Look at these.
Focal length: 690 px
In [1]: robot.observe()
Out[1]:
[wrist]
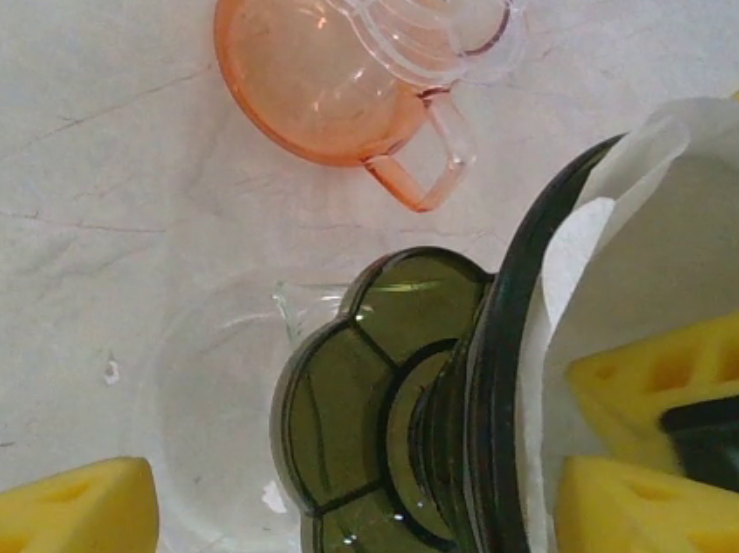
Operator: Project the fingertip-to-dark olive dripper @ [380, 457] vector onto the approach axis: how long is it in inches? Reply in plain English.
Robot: 1.9 inches or so.
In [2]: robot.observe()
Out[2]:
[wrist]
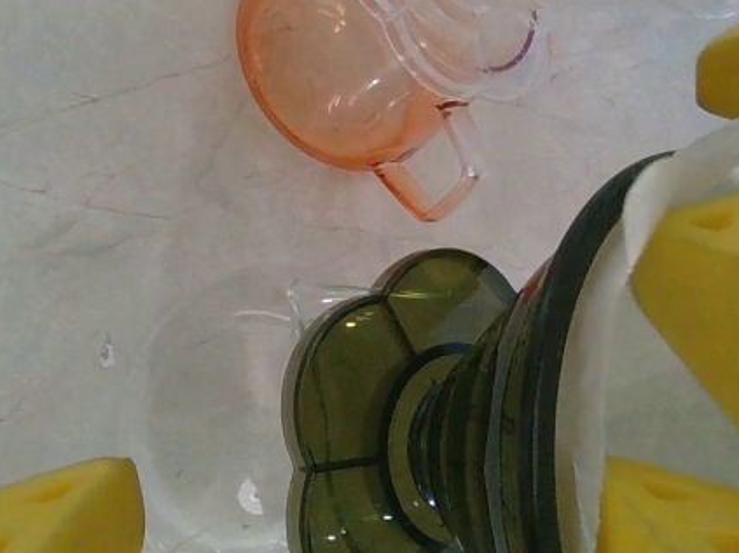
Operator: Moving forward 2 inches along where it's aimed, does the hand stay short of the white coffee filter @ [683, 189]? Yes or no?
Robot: no
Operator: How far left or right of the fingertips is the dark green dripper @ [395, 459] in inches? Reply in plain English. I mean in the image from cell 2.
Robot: Maybe 0.4 inches to the right.
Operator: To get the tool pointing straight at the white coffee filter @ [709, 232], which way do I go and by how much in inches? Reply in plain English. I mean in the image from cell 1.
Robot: Shift it 2.5 inches to the right and 0.8 inches up.
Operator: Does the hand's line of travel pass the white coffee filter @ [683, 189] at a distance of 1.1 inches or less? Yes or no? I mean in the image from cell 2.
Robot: no
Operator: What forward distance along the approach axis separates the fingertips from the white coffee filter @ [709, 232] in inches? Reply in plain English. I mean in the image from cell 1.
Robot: Around 1.6 inches forward.
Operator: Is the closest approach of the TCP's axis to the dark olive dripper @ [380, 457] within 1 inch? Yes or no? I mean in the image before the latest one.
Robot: no
